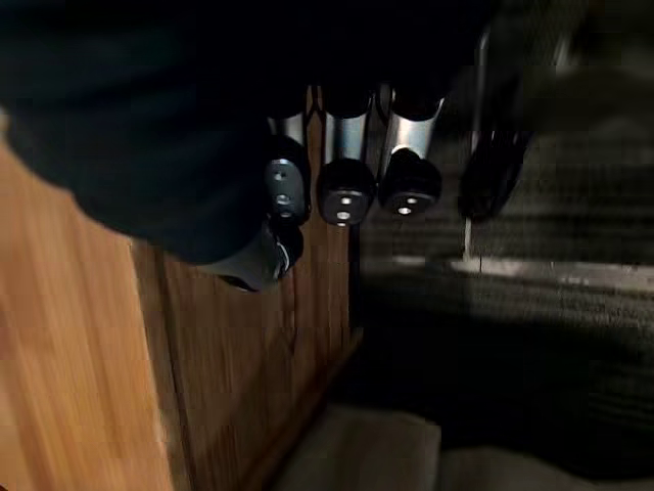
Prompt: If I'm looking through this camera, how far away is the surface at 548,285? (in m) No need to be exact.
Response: 0.53 m

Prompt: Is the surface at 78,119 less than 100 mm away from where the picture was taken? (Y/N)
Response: Y

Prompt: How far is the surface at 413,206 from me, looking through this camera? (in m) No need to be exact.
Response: 0.12 m

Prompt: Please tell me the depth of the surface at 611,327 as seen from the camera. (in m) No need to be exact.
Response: 0.49 m

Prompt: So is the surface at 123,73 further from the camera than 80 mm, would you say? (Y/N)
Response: N

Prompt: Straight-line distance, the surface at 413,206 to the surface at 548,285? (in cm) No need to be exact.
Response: 56 cm

